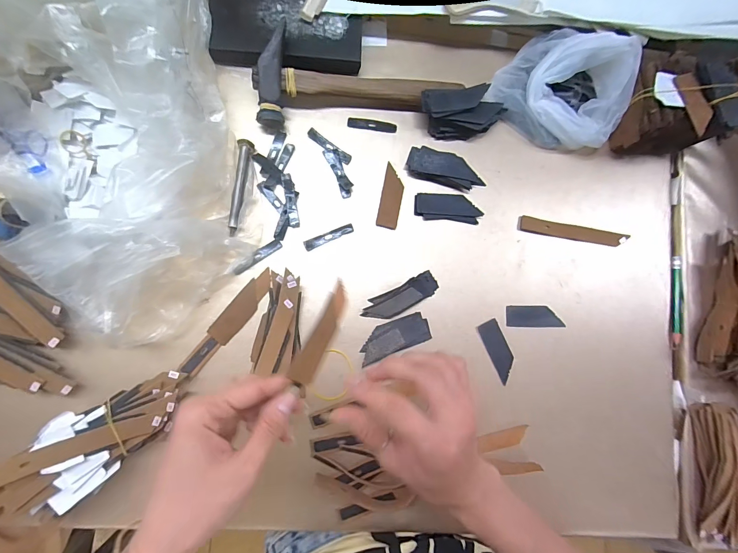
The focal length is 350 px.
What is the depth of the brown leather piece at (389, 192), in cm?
36.8
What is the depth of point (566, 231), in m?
0.38
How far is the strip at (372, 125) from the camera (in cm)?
37.3
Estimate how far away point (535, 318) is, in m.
0.38
